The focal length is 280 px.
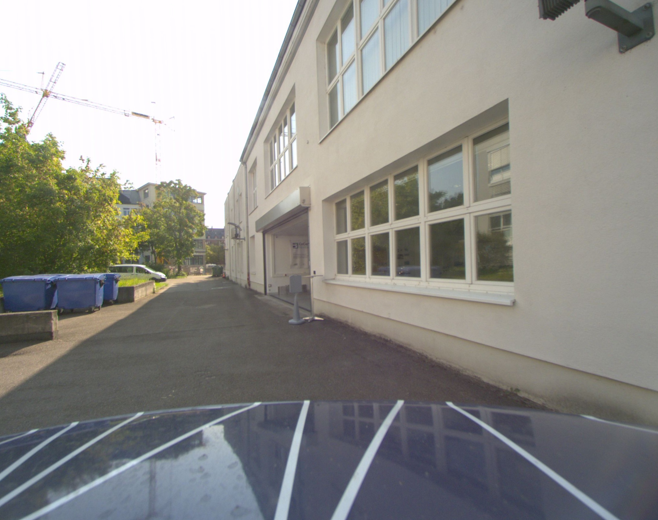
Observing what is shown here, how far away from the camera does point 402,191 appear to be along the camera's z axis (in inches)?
214

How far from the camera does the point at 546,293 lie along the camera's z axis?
2.72 metres

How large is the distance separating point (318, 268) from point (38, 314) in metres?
9.31

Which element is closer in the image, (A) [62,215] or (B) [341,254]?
(B) [341,254]

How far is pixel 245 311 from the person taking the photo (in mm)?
9830

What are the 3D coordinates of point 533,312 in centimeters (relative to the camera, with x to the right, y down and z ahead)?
(193, 50, 282)

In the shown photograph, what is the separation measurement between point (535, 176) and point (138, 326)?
30.0 feet

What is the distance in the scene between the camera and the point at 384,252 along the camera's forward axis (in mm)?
9134

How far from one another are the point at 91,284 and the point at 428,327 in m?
10.7

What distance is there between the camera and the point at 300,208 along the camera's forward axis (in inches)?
308

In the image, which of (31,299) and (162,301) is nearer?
(31,299)

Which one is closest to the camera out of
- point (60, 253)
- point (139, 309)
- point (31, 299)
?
point (31, 299)

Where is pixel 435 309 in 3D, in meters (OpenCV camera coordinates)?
(1.40, 0.66, 3.85)

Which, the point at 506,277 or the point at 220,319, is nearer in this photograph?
the point at 506,277

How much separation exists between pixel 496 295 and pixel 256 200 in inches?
605

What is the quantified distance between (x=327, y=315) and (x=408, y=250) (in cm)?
396

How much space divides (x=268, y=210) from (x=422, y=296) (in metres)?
9.49

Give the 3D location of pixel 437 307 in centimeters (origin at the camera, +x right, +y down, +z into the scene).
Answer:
(140, 62, 378)

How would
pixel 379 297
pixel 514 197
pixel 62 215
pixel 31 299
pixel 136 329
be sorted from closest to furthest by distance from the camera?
pixel 514 197, pixel 379 297, pixel 136 329, pixel 31 299, pixel 62 215

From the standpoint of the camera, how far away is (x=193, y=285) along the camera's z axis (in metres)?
23.0

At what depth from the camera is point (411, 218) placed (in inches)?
373

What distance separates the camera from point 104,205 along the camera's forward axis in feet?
44.0

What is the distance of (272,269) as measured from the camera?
13866 millimetres
